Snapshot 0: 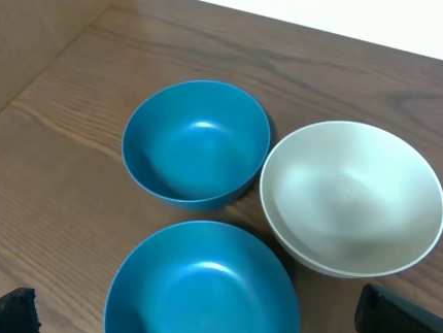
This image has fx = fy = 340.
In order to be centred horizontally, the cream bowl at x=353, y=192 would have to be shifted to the left.
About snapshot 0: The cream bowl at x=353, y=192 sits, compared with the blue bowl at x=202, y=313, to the right in the photo.
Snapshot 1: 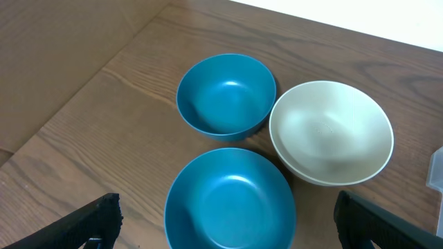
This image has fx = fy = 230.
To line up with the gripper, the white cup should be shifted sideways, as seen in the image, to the left.
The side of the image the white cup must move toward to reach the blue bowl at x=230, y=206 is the left.
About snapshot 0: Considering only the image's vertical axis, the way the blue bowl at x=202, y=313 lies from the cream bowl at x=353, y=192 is down.
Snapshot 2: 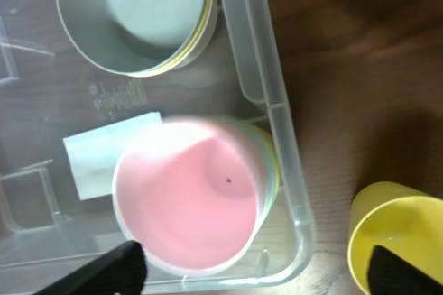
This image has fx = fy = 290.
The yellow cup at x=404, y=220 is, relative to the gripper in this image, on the right.
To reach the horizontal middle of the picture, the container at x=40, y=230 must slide right.
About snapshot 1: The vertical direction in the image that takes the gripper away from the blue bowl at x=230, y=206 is up.
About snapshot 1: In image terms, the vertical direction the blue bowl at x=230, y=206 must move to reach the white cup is up.
